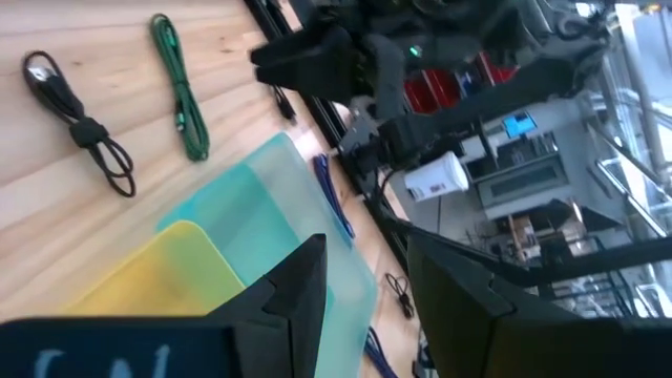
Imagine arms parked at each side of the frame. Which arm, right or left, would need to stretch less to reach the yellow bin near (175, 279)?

Left.

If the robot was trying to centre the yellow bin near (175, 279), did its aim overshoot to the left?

No.

